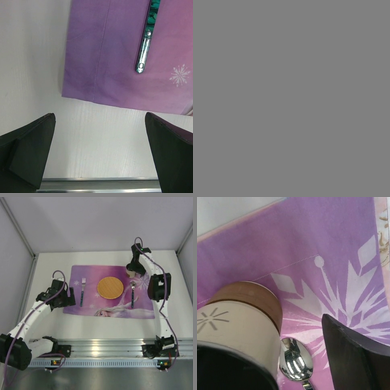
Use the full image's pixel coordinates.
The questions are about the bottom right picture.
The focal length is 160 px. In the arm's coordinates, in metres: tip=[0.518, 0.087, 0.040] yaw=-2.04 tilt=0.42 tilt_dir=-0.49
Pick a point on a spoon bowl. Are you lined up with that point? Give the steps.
Spoon bowl: pixel (295, 360)
Spot straight below the gripper: (286, 308)
Offset right in the picture ≈ 0.012 m
Offset up in the picture ≈ -0.076 m
Picture right, in the arm's axes = (cos(yaw), sin(yaw)) = (cos(-2.04), sin(-2.04)) = (-0.452, -0.892)
Picture up, in the arm's axes = (-sin(yaw), cos(yaw)) = (0.892, -0.452)
Move = offset right × picture right + offset up × picture up = 0.012 × (-0.452, -0.892) + (-0.076) × (0.892, -0.452) = (-0.073, 0.024) m
Target = tip + move = (0.518, 0.087) + (-0.073, 0.024) = (0.445, 0.111) m
Distance to move = √((-0.073)² + 0.024²) = 0.077 m
Lined up (within 0.02 m)? 0.077 ≥ 0.02, so no
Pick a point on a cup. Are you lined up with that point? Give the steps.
Cup: pixel (230, 317)
Spot straight below the gripper: (286, 308)
Offset right in the picture ≈ -0.033 m
Offset up in the picture ≈ 0.029 m, ignoring height (the point only appears below the landing spot because of the viewpoint)
Picture right, in the arm's axes = (cos(yaw), sin(yaw)) = (cos(-2.04), sin(-2.04)) = (-0.452, -0.892)
Picture up, in the arm's axes = (-sin(yaw), cos(yaw)) = (0.892, -0.452)
Move = offset right × picture right + offset up × picture up = -0.033 × (-0.452, -0.892) + 0.029 × (0.892, -0.452) = (0.041, 0.016) m
Target = tip + move = (0.518, 0.087) + (0.041, 0.016) = (0.559, 0.103) m
Distance to move = √(0.041² + 0.016²) = 0.044 m
Lined up (within 0.02 m)? 0.044 ≥ 0.02, so no
